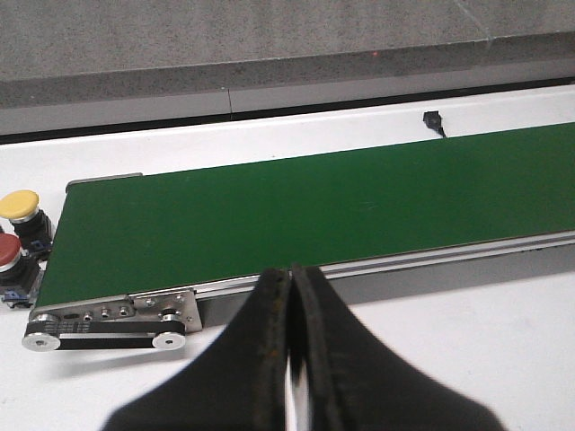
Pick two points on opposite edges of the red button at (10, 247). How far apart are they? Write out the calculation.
Physical span ≈ 2.9 cm
Endpoints: (10, 234), (10, 265)
Span in pixels = 265 - 234 = 31 px
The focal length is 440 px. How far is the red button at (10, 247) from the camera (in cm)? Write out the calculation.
Distance = focal length * physical span / span in pixels = 440 * 2.9 / 31 = 41.2 cm
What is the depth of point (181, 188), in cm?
45.7
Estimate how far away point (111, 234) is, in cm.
41.5
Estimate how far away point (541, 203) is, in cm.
42.6
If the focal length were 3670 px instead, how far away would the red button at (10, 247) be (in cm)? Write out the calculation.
Distance = focal length * physical span / span in pixels = 3670 * 2.9 / 31 = 343.3 cm
